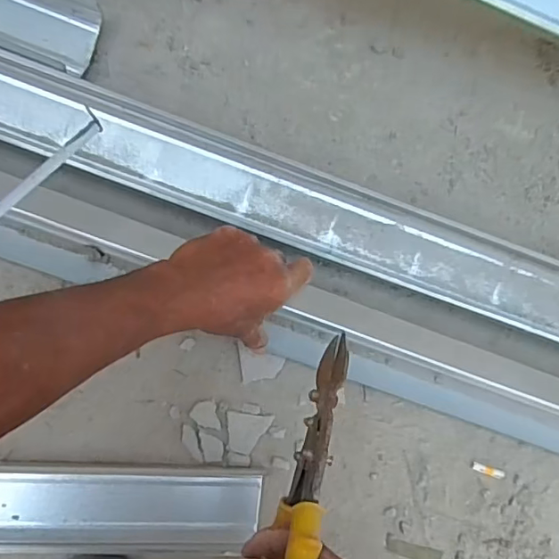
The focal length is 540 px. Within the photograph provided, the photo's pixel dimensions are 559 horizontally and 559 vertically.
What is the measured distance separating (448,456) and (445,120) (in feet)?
1.176

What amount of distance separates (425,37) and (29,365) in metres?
0.531

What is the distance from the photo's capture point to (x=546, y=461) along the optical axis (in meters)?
0.571

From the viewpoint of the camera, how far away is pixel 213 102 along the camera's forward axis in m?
0.559

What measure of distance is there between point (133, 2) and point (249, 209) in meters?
0.247

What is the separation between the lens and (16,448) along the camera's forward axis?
0.486m

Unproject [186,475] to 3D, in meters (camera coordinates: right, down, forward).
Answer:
(-0.092, 0.193, 0.512)

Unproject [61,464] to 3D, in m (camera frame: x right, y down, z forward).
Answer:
(-0.209, 0.178, 0.495)

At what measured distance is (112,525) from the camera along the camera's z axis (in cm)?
49.4

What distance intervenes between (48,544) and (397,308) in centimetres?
40.8

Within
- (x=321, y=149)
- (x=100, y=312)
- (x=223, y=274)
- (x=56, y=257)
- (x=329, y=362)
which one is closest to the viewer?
(x=100, y=312)

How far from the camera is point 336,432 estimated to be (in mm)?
538

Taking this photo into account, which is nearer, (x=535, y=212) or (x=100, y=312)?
(x=100, y=312)

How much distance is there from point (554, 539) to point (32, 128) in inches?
26.33

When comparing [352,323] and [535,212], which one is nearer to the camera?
[352,323]

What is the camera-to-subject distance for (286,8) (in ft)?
1.911

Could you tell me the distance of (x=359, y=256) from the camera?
0.540m

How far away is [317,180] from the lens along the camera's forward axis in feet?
1.759

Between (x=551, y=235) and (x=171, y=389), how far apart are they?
44.4 centimetres

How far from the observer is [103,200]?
1.757 ft

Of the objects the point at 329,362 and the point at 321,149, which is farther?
the point at 321,149

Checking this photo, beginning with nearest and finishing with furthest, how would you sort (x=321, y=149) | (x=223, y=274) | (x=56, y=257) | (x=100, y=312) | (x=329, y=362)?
1. (x=100, y=312)
2. (x=223, y=274)
3. (x=329, y=362)
4. (x=56, y=257)
5. (x=321, y=149)

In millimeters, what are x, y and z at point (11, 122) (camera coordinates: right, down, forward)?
(-249, -144, 498)
